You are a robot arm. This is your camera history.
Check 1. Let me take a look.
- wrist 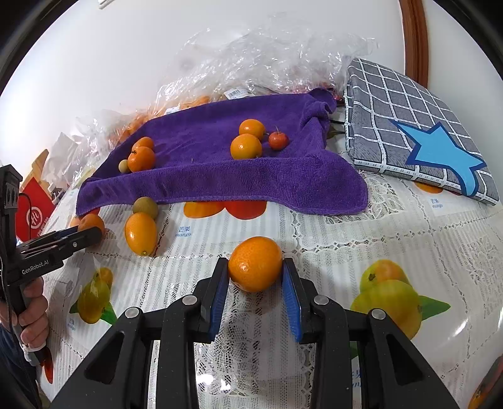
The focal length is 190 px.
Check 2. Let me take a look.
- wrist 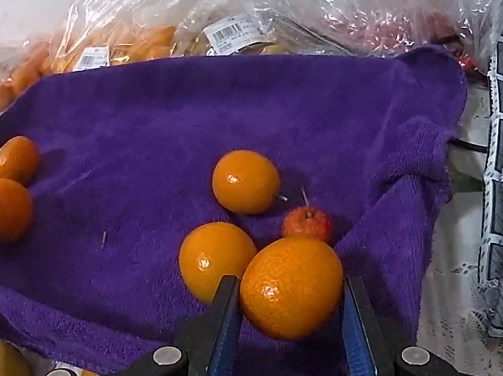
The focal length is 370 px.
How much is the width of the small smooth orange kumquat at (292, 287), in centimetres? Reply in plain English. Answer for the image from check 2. The small smooth orange kumquat at (292, 287) measures 3.4 cm across.
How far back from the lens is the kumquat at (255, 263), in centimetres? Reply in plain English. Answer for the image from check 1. The kumquat at (255, 263) lies at roughly 9.9 cm from the camera.
